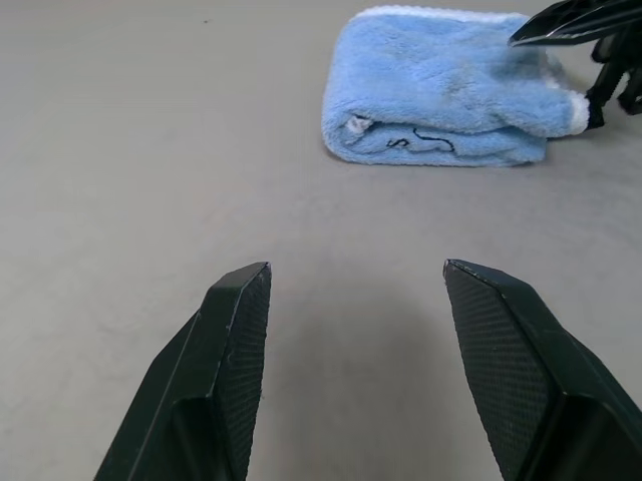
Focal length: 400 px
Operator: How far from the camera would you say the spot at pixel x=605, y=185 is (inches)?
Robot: It's roughly 8.7 in from the lens.
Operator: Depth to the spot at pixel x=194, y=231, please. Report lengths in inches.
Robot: That's 7.5 in.
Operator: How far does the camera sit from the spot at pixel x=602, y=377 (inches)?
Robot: 2.4 in or so.
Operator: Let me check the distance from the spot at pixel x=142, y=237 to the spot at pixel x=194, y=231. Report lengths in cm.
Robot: Roughly 2.4 cm.
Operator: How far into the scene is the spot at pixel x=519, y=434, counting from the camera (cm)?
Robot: The depth is 6.7 cm.
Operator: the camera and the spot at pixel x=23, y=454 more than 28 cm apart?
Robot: no
